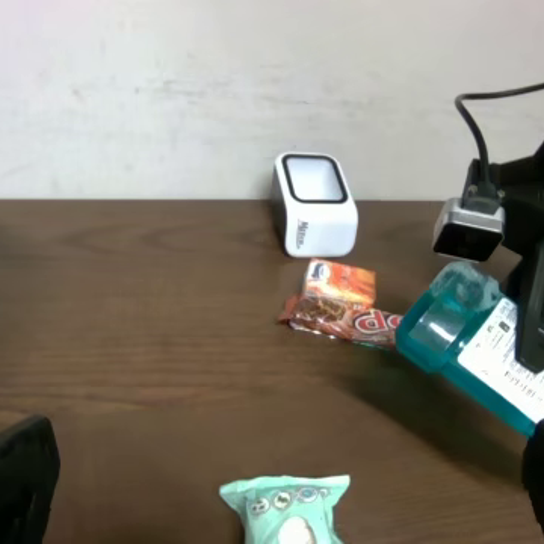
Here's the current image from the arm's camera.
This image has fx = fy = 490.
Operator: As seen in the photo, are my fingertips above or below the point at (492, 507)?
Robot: above
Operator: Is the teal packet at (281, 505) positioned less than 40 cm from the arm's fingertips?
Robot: yes
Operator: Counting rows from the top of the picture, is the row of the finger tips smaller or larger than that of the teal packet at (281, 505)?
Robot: smaller
